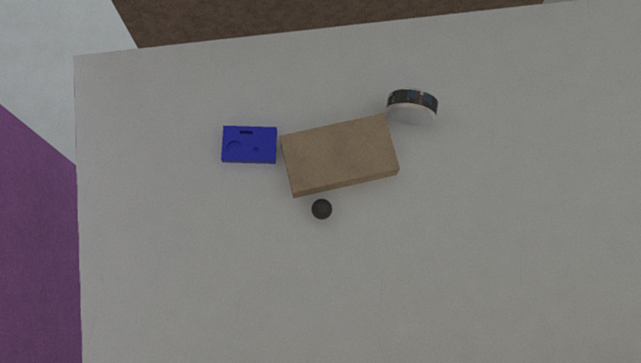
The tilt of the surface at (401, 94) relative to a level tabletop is 33 deg.
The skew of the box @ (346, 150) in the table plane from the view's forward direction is 73 deg.
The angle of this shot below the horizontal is 75 deg.
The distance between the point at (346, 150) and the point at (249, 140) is 6.6 in.
